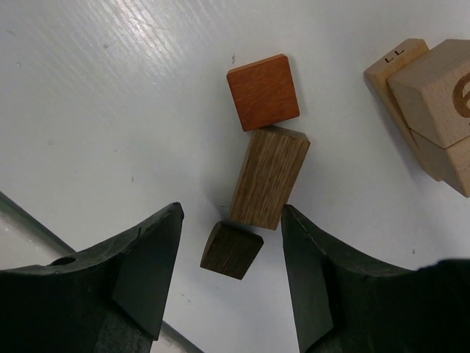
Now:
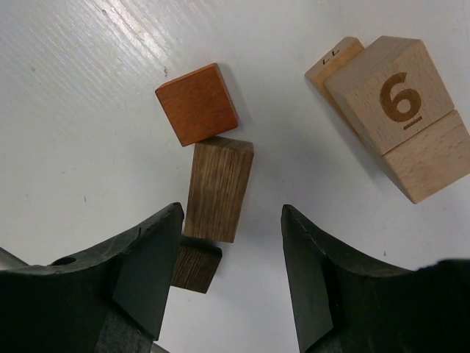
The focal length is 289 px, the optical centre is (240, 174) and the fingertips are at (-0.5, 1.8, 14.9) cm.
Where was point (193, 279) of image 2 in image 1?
[232, 264]
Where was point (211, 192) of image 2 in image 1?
[263, 178]
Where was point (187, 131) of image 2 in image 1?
[251, 116]
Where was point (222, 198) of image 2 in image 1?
[273, 185]
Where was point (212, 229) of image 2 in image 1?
[258, 215]
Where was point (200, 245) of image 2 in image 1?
[244, 230]
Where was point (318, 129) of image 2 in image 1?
[369, 125]
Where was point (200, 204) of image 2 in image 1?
[250, 190]
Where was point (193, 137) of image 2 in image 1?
[256, 122]
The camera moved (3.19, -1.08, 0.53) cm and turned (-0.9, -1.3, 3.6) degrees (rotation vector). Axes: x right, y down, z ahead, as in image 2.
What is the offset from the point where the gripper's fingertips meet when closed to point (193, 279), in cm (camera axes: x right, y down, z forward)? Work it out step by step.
Same point in image 1: (232, 264)
Lens distortion: small
With the camera's turn undone = (232, 264) rotated by (0.9, 1.3, -3.6) degrees = (244, 259)
Shift in x = 244 - 193 = 51 px
Pixels from centre = 244 - 240 = 4 px
Depth = (focal length × move right - pixels from centre × move ahead) / shift = (289 × 3.19 - 4 × 0.53) / 51 = (921.91 - 2.12) / 51 = 919.79 / 51 = 18.0 cm
Right of the camera = (x - centre x) × depth / focal length = (193 - 240) × 18.0 / 289 = -2.9 cm
Down from the camera = (y - centre y) × depth / focal length = (279 - 174) × 18.0 / 289 = 6.5 cm
Offset = (right, down, depth) - fingertips = (-2.9, 6.5, 18.0) - (-0.5, 1.8, 14.9) = (-2.4, 4.7, 3.1) cm
If I closed now, would that point be between the fingertips? no
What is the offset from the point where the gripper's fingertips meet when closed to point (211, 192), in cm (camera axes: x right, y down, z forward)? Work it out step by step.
Same point in image 1: (263, 178)
Lens distortion: small
With the camera's turn undone = (263, 178) rotated by (0.9, 1.3, -3.6) degrees = (270, 172)
Shift in x = 270 - 211 = 59 px
Pixels from centre = 270 - 240 = 30 px
Depth = (focal length × move right - pixels from centre × move ahead) / shift = (289 × 3.19 - 30 × 0.53) / 59 = (921.91 - 15.9) / 59 = 906.01 / 59 = 15.4 cm
Right of the camera = (x - centre x) × depth / focal length = (211 - 240) × 15.4 / 289 = -1.5 cm
Down from the camera = (y - centre y) × depth / focal length = (192 - 174) × 15.4 / 289 = 1.0 cm
Offset = (right, down, depth) - fingertips = (-1.5, 1.0, 15.4) - (-0.5, 1.8, 14.9) = (-1.0, -0.8, 0.5) cm
If I closed now, would that point be between the fingertips? maybe
